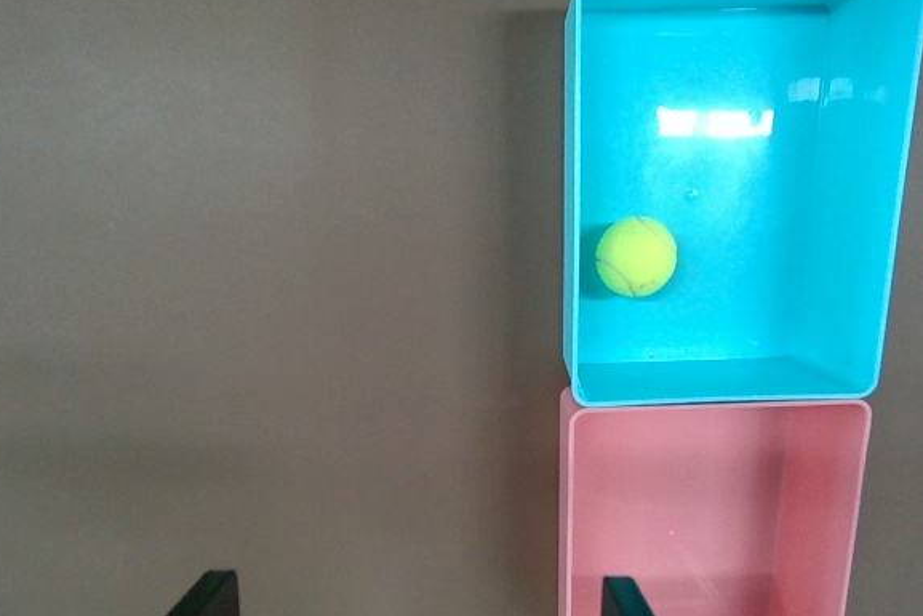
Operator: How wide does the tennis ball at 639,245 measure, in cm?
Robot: 6.3 cm.
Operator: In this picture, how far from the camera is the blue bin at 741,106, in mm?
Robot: 523 mm.
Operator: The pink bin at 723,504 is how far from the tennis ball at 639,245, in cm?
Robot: 28.4 cm.
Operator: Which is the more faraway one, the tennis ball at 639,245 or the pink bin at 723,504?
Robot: The pink bin.
